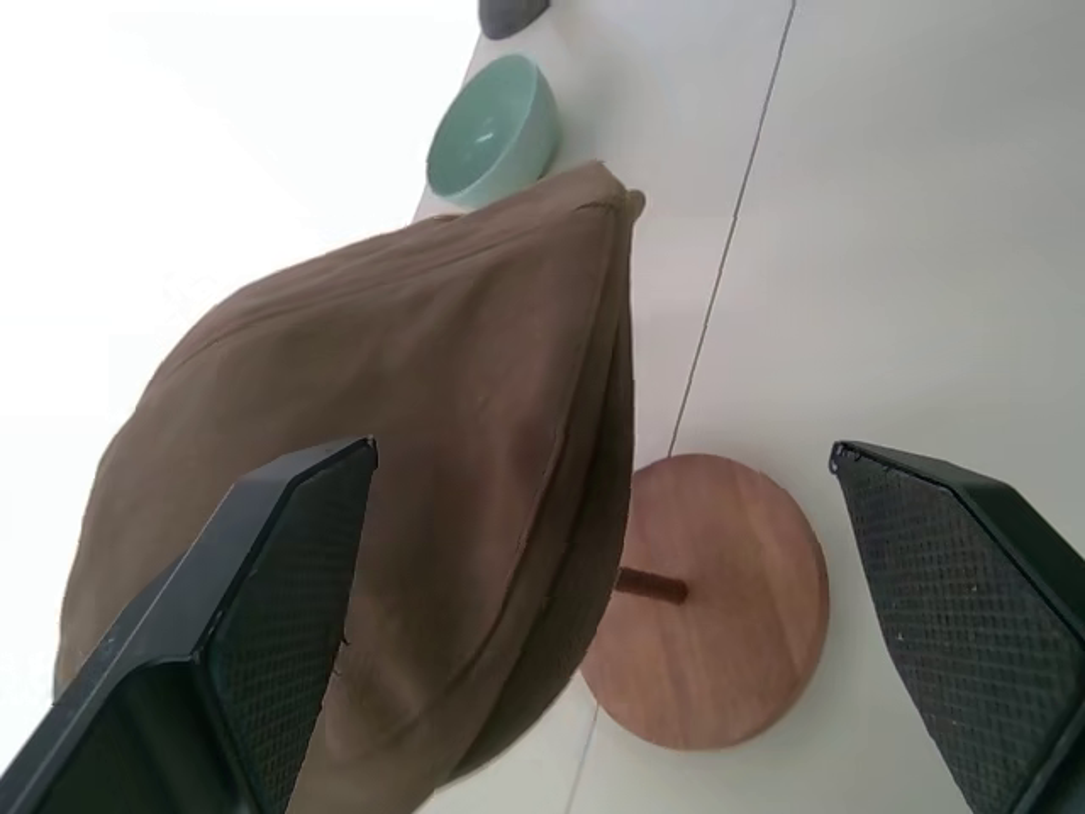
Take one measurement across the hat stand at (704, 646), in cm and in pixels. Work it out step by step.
Physical span ≈ 13.4 cm
Edges: (676, 748), (753, 470)
Apparent span = sqrt((753 - 676)^2 + (748 - 470)^2) = 288 px
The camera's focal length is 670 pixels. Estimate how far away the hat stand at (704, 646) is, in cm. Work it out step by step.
Distance from the camera = focal length * physical span / apparent span = 670 * 13.4 / 288 = 31.2 cm
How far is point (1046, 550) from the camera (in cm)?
6.8
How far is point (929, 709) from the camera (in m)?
0.08
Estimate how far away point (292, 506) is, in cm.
7.4
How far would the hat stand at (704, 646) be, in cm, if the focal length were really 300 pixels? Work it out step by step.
Distance from the camera = focal length * physical span / apparent span = 300 * 13.4 / 288 = 14.0 cm
